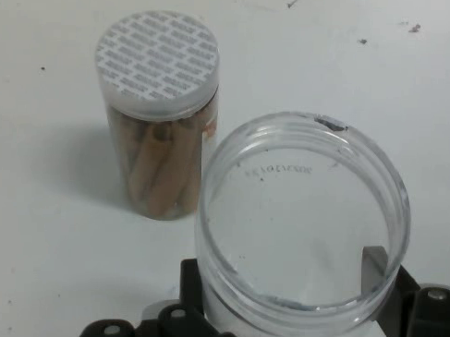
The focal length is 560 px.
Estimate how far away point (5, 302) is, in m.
0.346
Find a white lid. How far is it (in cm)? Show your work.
Location: (155, 55)
Opposite edges: (96, 66), (218, 66)
Size in the image = 218 − 96 = 122 px
True size ≈ 6.1 cm
Depth = focal length × true size ÷ size in the image = 560 × 6.1 ÷ 122 = 28.0 cm
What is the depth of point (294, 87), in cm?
43.4
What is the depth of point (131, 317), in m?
0.341
